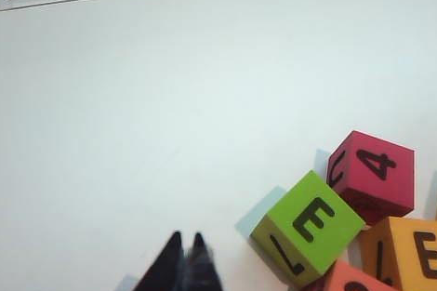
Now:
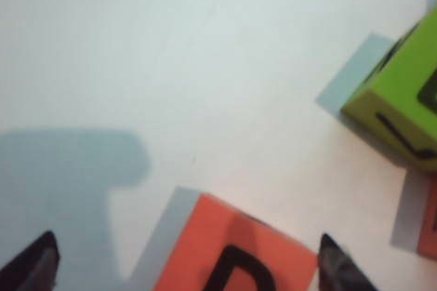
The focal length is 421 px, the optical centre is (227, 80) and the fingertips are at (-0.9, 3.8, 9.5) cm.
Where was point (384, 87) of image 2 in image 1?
[274, 215]
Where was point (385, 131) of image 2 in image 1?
[275, 251]
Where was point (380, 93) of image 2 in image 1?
[272, 218]
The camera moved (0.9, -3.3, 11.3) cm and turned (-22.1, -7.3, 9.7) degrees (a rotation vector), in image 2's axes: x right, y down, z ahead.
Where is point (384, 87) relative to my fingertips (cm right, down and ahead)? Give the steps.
Same point in image 1: (274, 215)
Lens distortion: small
Corrected for the turn = (274, 215) rotated by (22.1, 7.3, -9.7) degrees = (335, 36)
Parallax in y = 36 - 87 = -51 px
Pixels from centre = 36 - 80 = -44 px
Depth = (focal length * move down - pixels from centre * move ahead) / parallax = (421 * (-3.3) - (-44) * 11.3) / (-51) = (-1389.3 - (-497.2)) / (-51) = -892.1 / (-51) = 17.5 cm
Right of the camera = (x - centre x) * depth / focal length = (384 - 227) * 17.5 / 421 = 6.5 cm
Down from the camera = (y - centre y) * depth / focal length = (87 - 80) * 17.5 / 421 = 0.3 cm
Offset = (right, down, depth) - fingertips = (6.5, 0.3, 17.5) - (-0.9, 3.8, 9.5) = (7.4, -3.5, 8.0) cm
Between the fingers? no
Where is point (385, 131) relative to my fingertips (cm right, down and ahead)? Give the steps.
Same point in image 1: (275, 251)
Lens distortion: small
Corrected for the turn = (275, 251) rotated by (22.1, 7.3, -9.7) degrees = (339, 68)
Parallax in y = 68 - 131 = -63 px
Pixels from centre = 68 - 80 = -12 px
Depth = (focal length * move down - pixels from centre * move ahead) / parallax = (421 * (-3.3) - (-12) * 11.3) / (-63) = (-1389.3 - (-135.6)) / (-63) = -1253.7 / (-63) = 19.9 cm
Right of the camera = (x - centre x) * depth / focal length = (385 - 227) * 19.9 / 421 = 7.5 cm
Down from the camera = (y - centre y) * depth / focal length = (131 - 80) * 19.9 / 421 = 2.4 cm
Offset = (right, down, depth) - fingertips = (7.5, 2.4, 19.9) - (-0.9, 3.8, 9.5) = (8.4, -1.4, 10.4) cm
Between the fingers? no
